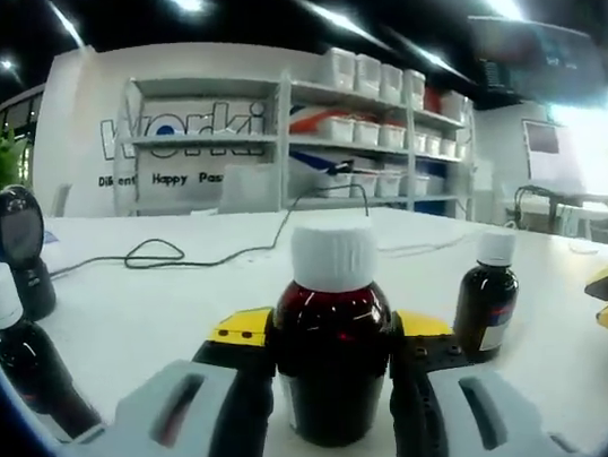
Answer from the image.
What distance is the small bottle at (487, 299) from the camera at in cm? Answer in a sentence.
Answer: It's 11.6 cm away.
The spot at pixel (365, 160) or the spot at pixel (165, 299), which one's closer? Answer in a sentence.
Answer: The closer one is the spot at pixel (165, 299).
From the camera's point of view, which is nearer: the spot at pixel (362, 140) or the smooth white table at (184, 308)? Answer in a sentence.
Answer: The smooth white table at (184, 308) is closer.
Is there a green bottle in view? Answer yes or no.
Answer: no
